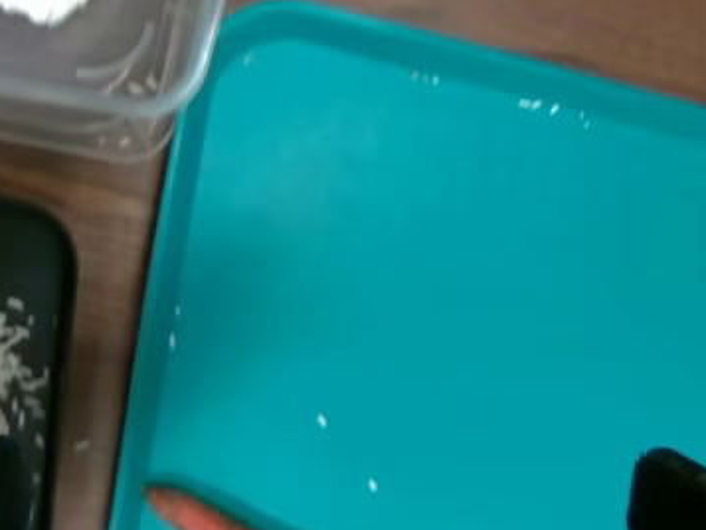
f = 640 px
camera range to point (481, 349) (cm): 34
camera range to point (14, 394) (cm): 27
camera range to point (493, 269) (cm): 34
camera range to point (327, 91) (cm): 30
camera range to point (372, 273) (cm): 32
